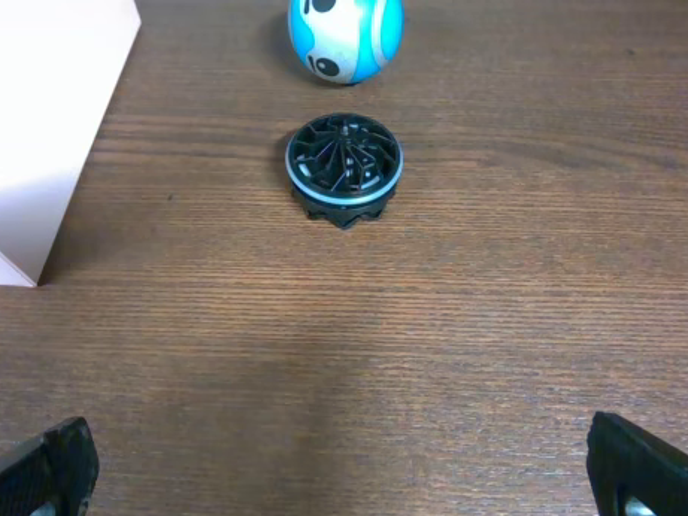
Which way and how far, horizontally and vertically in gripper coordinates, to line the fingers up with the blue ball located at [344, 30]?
0.006 metres to the right; 0.078 metres up
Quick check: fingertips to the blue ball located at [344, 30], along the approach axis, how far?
~0.187 metres
